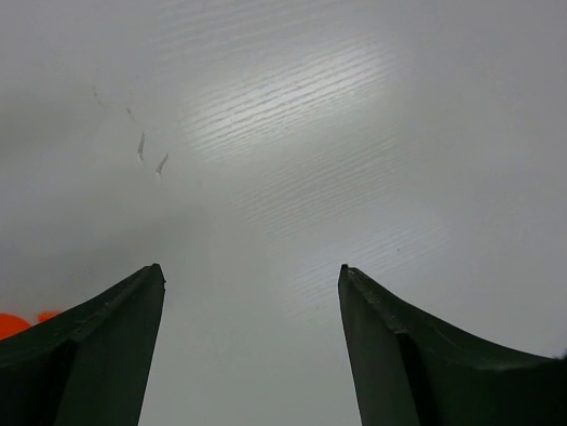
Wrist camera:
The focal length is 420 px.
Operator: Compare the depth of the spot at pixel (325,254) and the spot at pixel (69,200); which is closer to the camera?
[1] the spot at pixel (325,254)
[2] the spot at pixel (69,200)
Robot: 2
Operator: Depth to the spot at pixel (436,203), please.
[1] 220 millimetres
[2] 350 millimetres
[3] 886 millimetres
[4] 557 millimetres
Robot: 2
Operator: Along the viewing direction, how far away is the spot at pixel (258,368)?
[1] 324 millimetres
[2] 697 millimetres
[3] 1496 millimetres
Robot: 1
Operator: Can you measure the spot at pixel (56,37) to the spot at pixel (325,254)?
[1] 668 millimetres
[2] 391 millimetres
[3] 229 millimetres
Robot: 3
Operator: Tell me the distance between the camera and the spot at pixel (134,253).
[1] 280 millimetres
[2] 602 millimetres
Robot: 1
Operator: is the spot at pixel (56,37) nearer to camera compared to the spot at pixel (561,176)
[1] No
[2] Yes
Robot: 2
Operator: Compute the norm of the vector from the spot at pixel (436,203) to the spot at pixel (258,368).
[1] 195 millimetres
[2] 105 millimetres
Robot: 1
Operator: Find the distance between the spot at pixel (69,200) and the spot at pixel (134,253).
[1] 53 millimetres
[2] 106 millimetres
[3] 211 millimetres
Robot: 1
